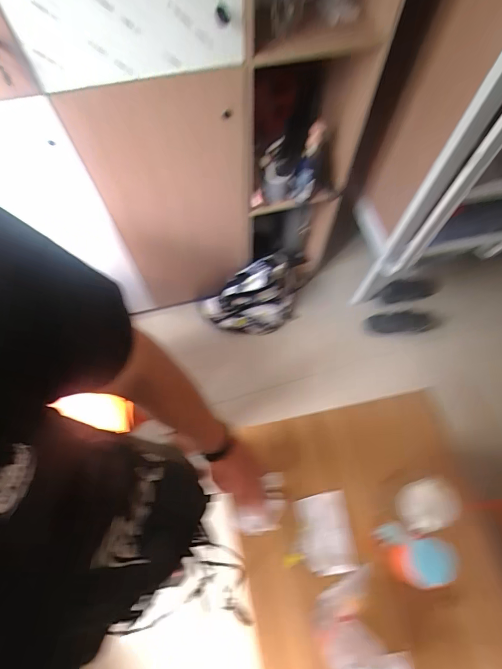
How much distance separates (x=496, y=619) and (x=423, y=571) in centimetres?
27.0

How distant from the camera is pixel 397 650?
607mm

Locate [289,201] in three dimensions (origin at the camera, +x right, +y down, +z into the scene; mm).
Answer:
(136, -469, 1241)

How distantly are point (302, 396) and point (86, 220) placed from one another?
112.4 centimetres

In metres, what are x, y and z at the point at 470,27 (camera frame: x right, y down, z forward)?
(0.527, -0.738, 0.850)

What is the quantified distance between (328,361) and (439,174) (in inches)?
36.29

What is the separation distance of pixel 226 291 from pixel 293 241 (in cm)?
52.2

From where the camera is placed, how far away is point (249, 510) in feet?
2.25

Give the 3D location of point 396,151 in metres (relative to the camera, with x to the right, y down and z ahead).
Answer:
(0.554, -0.697, 1.349)

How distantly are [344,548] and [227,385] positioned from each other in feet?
3.56

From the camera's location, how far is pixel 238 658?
1.19 m

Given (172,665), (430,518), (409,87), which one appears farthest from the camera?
(172,665)

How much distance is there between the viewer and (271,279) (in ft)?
4.77

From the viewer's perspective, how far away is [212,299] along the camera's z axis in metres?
1.56

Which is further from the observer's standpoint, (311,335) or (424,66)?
(311,335)

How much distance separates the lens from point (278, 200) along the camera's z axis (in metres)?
1.23

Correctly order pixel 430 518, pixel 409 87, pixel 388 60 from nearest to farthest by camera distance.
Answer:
pixel 430 518, pixel 388 60, pixel 409 87

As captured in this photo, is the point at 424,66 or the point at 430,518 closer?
the point at 430,518

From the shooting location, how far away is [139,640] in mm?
1249

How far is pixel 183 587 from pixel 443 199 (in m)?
1.58

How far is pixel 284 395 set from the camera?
5.184 feet

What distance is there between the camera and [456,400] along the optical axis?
95.46 inches
